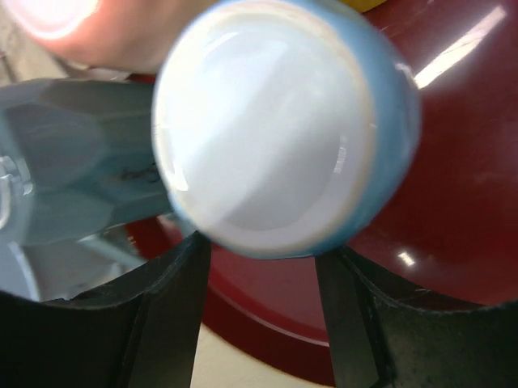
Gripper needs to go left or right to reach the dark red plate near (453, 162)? Right.
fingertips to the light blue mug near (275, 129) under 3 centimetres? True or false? False.
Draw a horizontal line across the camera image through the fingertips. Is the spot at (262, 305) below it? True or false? True.
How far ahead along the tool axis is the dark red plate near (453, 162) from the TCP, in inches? 1 inch.
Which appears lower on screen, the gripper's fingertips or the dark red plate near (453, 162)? The gripper's fingertips.
